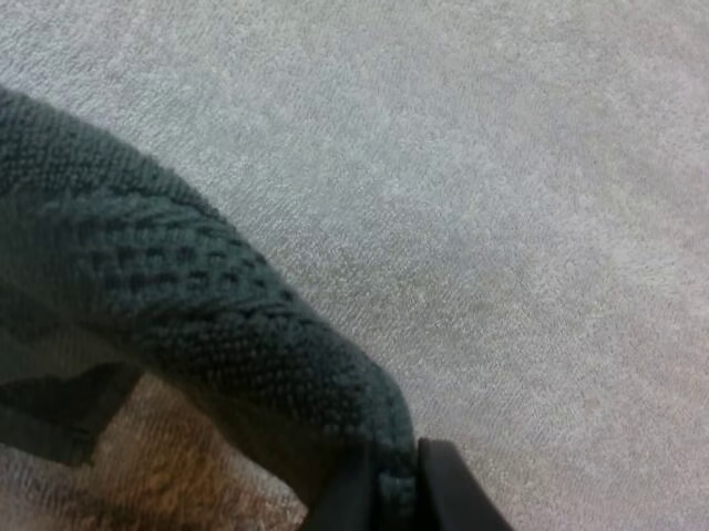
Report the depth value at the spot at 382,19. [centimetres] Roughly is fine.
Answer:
33 centimeters
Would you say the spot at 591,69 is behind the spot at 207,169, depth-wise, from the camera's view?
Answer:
yes
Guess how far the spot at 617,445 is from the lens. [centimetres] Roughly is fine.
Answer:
33 centimeters
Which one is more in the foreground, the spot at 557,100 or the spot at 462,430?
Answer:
the spot at 462,430
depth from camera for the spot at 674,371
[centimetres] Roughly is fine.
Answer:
35 centimeters
